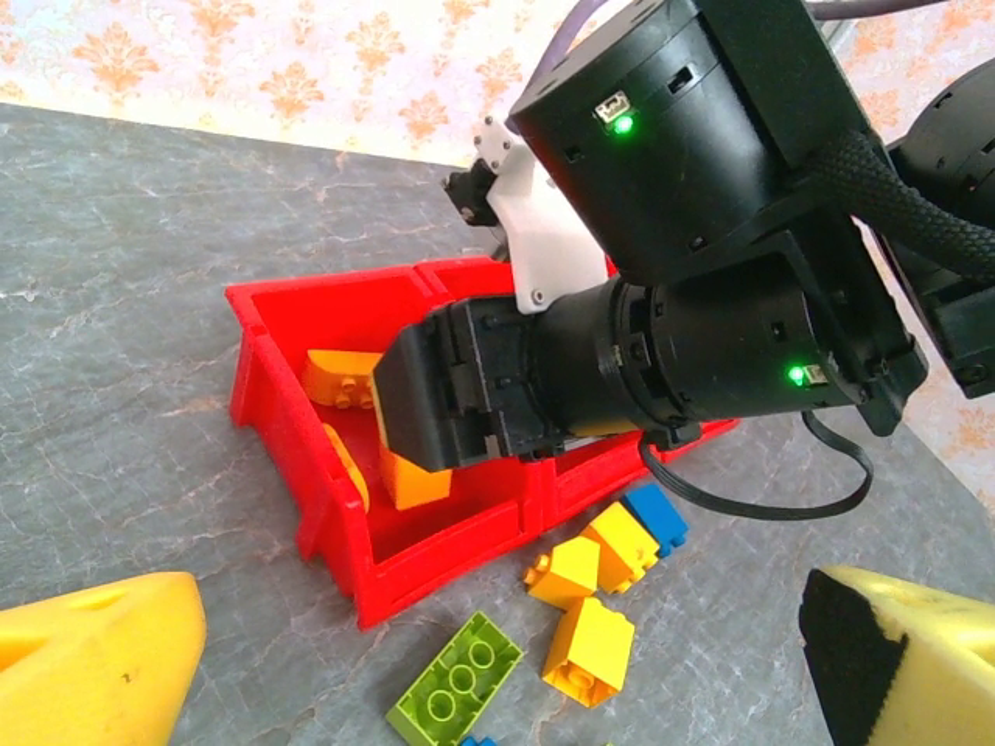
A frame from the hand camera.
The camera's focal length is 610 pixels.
If the camera had to dodge the blue lego at pixel (647, 504), which way should it dodge, right or left?
left

With the camera held level facing south, which way from centre lies the blue lego at pixel (647, 504), west or east?
west

Which way would a fan aimed from the green brick at pixel (443, 703) at the orange-yellow brick at pixel (630, 550) push the air, right or left as seen by the camera?
right

If the green brick at pixel (443, 703) tows the orange-yellow brick at pixel (630, 550) behind it, which way is the pair heading in the image, right or left?
left

